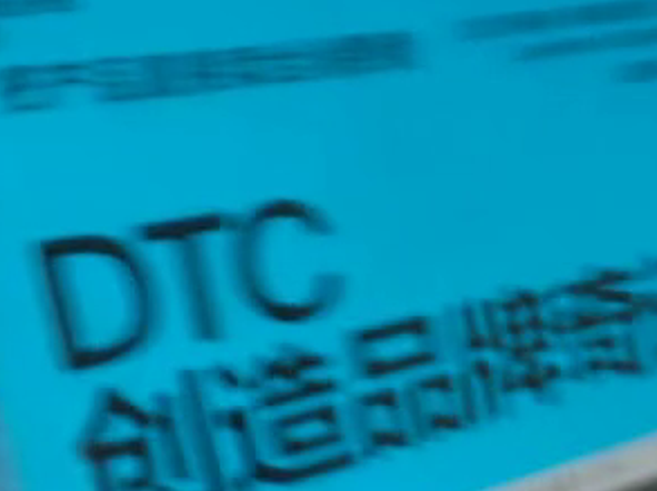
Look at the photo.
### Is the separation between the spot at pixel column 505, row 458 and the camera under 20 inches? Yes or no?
yes

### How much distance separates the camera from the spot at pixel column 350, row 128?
Depth: 26.4 centimeters.

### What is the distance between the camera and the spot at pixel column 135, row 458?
23.3 centimeters, roughly.

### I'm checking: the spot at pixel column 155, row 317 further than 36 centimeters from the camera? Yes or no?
no

